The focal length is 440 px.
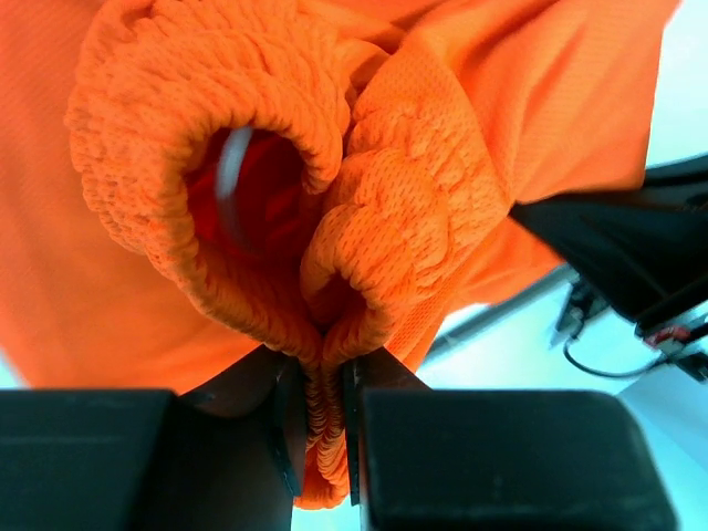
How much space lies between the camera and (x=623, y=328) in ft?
1.906

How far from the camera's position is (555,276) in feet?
1.370

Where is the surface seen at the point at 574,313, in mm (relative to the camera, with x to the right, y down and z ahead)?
(250, 48, 470)

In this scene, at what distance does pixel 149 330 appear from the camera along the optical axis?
6.95 inches

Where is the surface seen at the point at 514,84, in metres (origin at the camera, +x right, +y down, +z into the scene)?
(0.063, -0.069, 0.160)

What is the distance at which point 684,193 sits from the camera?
174 mm

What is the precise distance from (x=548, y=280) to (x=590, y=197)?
0.237m

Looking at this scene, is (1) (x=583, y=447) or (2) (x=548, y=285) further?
(2) (x=548, y=285)

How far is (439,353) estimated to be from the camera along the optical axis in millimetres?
396

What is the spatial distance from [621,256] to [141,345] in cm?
21.6

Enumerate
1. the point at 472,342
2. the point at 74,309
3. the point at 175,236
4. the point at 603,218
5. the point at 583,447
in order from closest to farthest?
the point at 583,447 < the point at 175,236 < the point at 74,309 < the point at 603,218 < the point at 472,342

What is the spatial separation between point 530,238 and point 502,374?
0.317 meters

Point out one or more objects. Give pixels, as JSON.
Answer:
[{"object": "ribbed elastic waistband", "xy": [409, 211]}]

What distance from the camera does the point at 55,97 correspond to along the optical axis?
0.126 metres

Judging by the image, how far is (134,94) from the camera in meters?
0.093

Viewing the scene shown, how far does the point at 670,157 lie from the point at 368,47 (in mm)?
366

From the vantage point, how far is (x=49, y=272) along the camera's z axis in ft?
0.503

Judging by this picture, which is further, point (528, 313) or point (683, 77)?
point (528, 313)
